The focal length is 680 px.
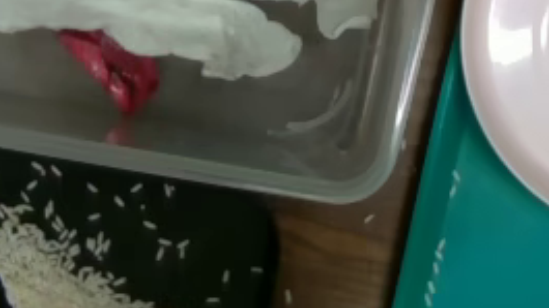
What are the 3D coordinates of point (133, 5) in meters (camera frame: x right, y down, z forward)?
(-0.063, -0.067, 0.304)

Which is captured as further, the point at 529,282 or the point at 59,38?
the point at 59,38

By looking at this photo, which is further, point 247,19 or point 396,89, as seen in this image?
point 247,19

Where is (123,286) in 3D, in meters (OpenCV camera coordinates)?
(-0.073, 0.064, 0.348)

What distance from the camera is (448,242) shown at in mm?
328

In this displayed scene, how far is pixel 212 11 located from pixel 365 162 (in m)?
0.11

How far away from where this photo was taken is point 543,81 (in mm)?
309

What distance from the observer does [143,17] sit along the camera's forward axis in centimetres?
30.3

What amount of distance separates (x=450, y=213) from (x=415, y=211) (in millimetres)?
18

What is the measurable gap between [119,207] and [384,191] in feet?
0.43

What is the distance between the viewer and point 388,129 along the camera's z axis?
9.17 inches

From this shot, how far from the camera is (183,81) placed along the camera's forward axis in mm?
339

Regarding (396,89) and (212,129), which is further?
(212,129)

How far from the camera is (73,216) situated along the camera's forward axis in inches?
13.78

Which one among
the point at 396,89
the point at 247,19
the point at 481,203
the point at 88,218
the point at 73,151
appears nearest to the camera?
the point at 396,89

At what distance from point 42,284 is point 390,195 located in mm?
177

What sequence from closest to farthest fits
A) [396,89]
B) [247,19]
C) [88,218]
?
[396,89] < [247,19] < [88,218]

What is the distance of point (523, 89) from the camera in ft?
1.02

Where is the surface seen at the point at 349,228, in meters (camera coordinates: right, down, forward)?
(0.037, 0.036, 0.336)

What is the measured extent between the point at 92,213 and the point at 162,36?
10.2 cm

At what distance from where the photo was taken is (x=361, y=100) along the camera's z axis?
12.88 inches

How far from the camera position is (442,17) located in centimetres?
32.3

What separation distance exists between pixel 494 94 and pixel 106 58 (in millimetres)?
185
